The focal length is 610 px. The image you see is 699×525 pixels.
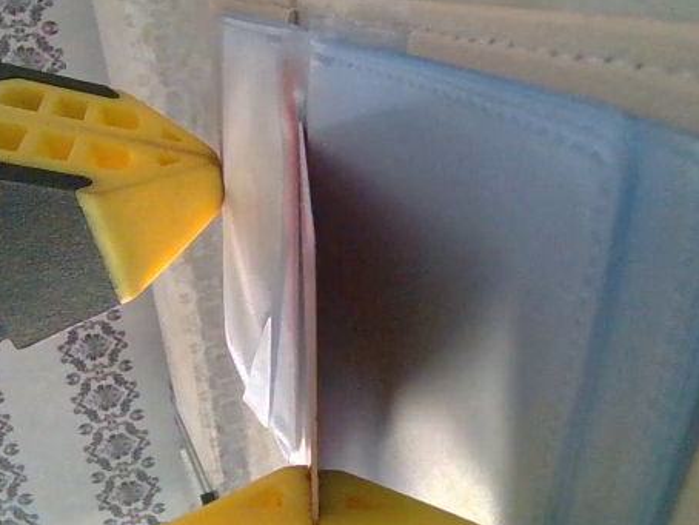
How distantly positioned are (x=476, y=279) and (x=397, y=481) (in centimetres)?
5.0

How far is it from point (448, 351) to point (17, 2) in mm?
647

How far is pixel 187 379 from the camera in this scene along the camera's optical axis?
46.1 centimetres

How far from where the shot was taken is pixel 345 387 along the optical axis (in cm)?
12.1

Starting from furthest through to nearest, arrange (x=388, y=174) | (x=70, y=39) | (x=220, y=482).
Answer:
(x=70, y=39), (x=220, y=482), (x=388, y=174)

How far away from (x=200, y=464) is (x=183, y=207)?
0.414 metres

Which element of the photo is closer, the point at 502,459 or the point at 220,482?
the point at 502,459

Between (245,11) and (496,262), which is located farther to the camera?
(245,11)

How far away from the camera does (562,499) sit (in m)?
0.069

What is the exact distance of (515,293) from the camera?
0.070m

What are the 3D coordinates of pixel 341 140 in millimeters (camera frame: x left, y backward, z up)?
(2, -101, 20)

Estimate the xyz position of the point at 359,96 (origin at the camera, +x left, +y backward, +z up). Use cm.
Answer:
(-0.1, -9.4, 2.5)

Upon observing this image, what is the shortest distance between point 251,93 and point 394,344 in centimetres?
6.8

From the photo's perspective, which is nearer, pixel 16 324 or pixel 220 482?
pixel 16 324

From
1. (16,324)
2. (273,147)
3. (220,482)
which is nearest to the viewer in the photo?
(273,147)

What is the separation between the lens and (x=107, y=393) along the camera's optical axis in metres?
0.648

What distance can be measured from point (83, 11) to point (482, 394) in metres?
0.645

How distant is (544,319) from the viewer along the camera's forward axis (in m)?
0.066

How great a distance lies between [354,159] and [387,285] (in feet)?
0.069

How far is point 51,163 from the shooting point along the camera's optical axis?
13.1 centimetres

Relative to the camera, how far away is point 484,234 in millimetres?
73

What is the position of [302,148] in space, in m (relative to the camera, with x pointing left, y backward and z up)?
(0.009, -0.109, 0.020)

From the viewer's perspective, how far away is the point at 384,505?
0.255 feet
